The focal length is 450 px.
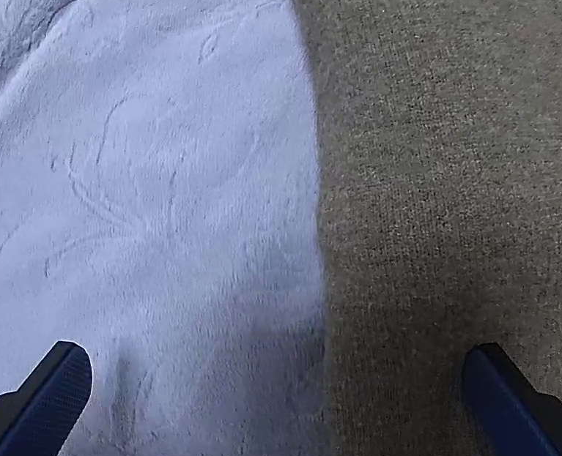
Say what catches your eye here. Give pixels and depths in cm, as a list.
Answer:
- bed (53,81): 15.7 cm
- folded sweater (493,81): 13.1 cm

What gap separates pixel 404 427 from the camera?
0.12m

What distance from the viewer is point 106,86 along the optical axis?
6.19 inches

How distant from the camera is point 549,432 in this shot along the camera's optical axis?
0.07m

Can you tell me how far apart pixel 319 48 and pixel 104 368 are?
0.431 feet

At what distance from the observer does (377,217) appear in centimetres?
12.9

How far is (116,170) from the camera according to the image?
0.15m

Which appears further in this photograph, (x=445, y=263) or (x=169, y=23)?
(x=169, y=23)

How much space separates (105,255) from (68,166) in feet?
0.12

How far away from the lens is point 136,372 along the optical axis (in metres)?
0.14

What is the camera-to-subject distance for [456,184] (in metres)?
0.13

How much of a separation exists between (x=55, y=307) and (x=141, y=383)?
4.2cm

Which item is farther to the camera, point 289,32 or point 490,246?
point 289,32

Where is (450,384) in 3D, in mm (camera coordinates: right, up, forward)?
(48, -45, 117)

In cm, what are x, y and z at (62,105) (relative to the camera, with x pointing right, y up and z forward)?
(-8.5, 4.7, 15.7)

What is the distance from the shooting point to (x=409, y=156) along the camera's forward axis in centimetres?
13.0

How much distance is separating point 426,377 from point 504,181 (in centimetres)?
6.3
